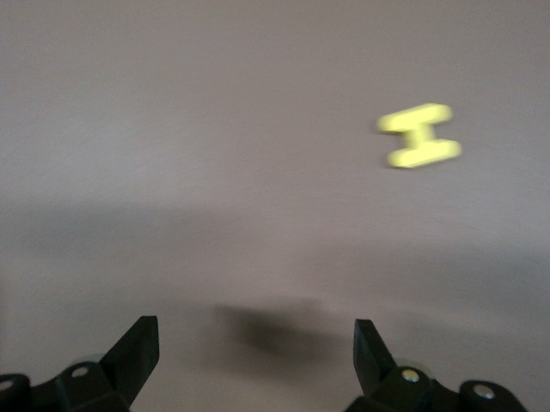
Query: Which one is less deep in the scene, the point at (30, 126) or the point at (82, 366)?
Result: The point at (82, 366).
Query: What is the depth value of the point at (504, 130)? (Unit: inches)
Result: 7.3 inches.
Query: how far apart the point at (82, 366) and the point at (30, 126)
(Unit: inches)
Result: 6.7 inches.
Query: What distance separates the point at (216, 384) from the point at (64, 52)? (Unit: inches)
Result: 8.8 inches.
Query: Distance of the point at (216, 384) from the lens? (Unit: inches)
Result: 7.7 inches.
